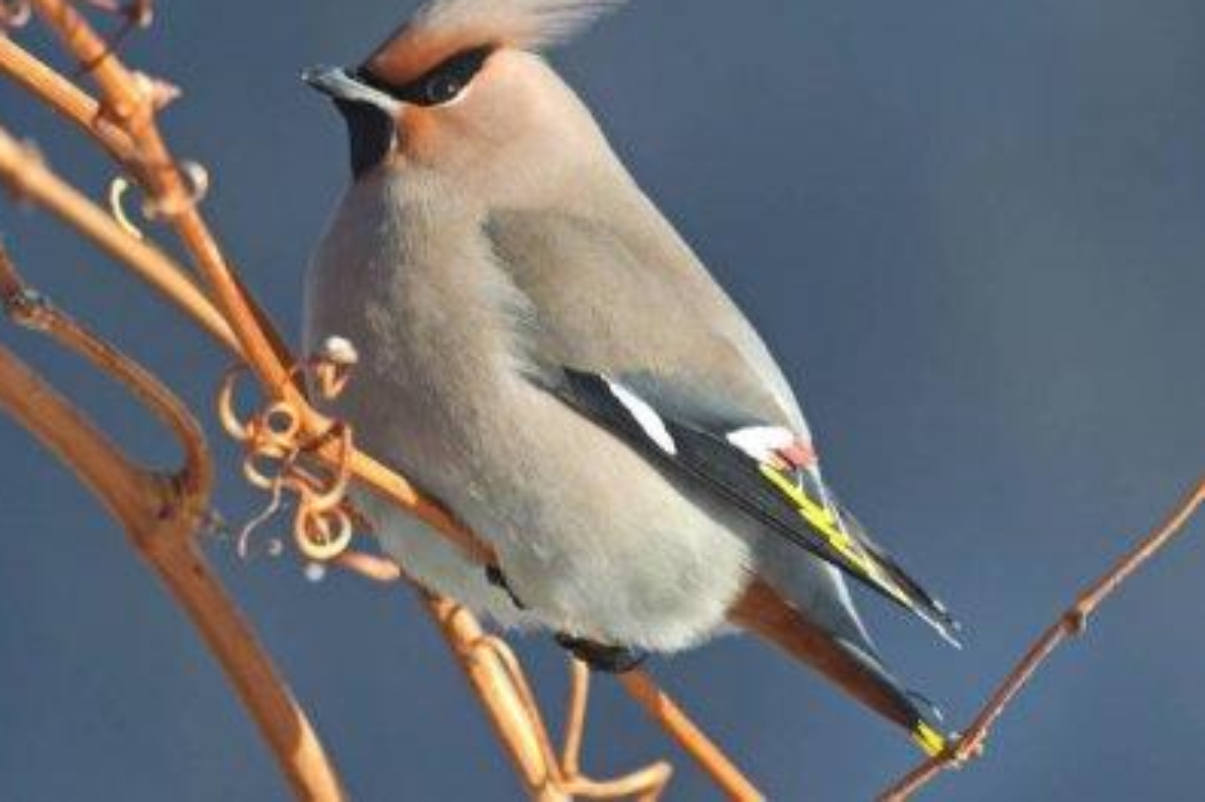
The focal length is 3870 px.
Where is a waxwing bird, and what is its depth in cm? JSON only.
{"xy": [575, 364], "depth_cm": 73.2}
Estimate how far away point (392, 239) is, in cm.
74.2
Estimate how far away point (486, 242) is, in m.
0.753
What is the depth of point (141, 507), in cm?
54.0
